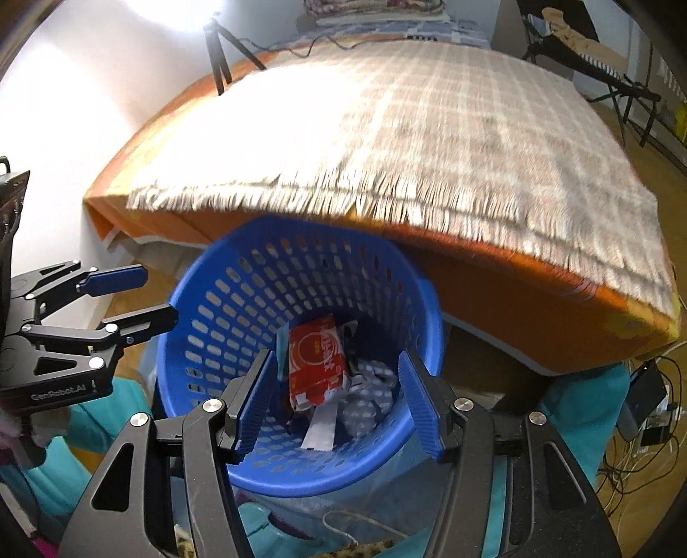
1. Please report the distance between the lens and the white strip located at (320,434).
Approximately 11.2 in
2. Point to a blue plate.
I can't find the blue plate in this picture.
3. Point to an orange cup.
I don't see an orange cup.
4. Camera-to-spot at pixel (511,116) range?
Approximately 7.3 in
